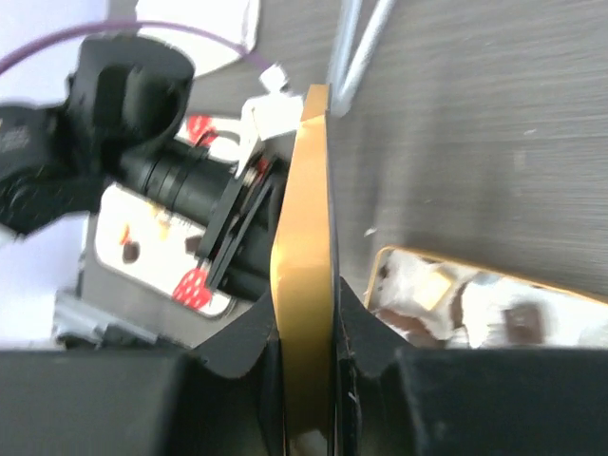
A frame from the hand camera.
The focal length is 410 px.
Prompt: The spot at <446, 232> is how far from the camera?
Response: 37.7cm.

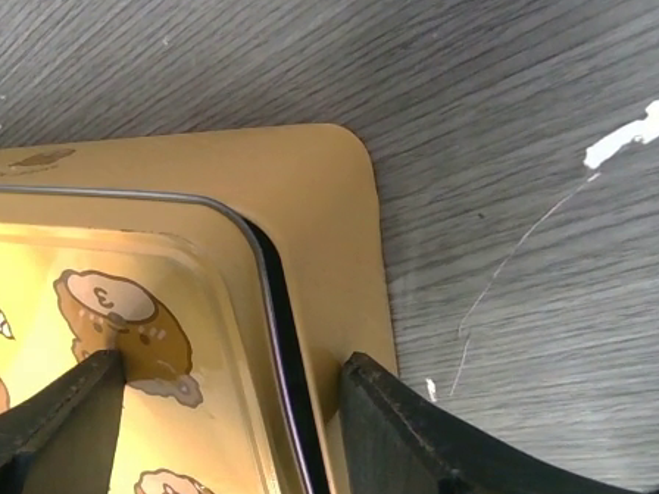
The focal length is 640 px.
Prompt: The spot at <143, 118> is how far from the camera?
Response: 18.2cm.

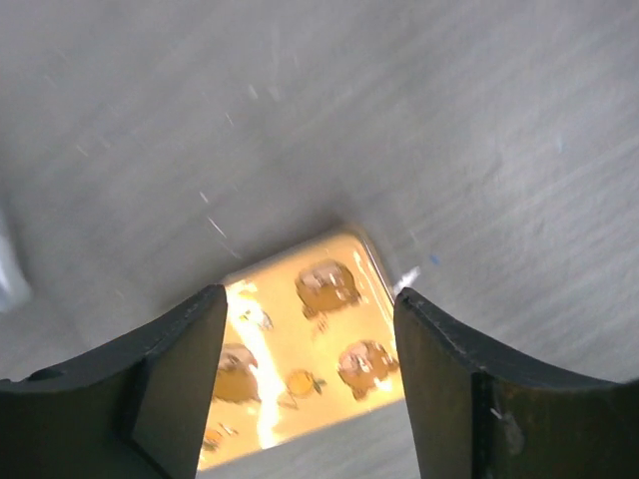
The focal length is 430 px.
Prompt: The spot at <189, 350> is how far from the camera?
Response: 10.9cm.

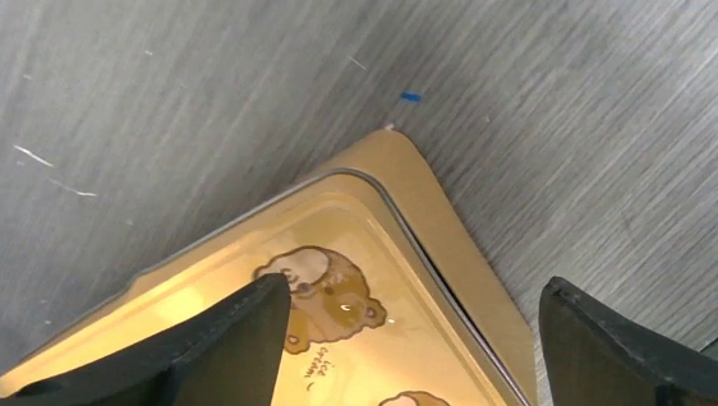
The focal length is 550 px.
Prompt: The spot at <267, 93> is how far from the camera?
Response: 21.7cm.

